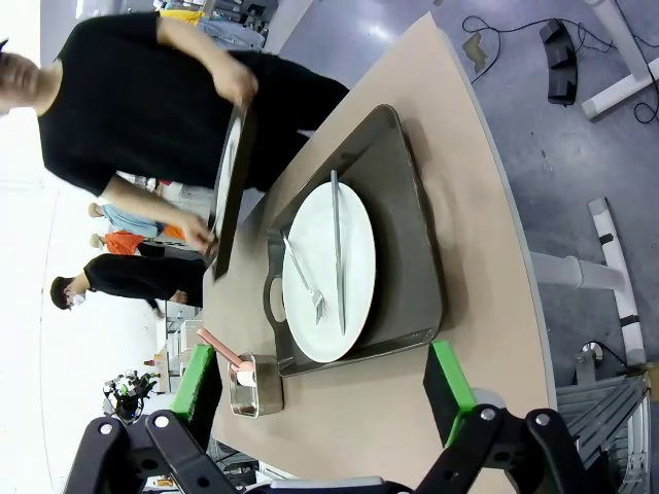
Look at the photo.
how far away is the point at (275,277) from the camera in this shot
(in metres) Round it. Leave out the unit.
0.71
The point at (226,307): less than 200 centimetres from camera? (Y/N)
Y
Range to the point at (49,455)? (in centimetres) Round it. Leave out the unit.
249
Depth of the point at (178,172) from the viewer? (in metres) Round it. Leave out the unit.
0.85
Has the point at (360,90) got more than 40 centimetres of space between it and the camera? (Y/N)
Y
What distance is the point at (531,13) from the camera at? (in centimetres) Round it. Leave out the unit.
105
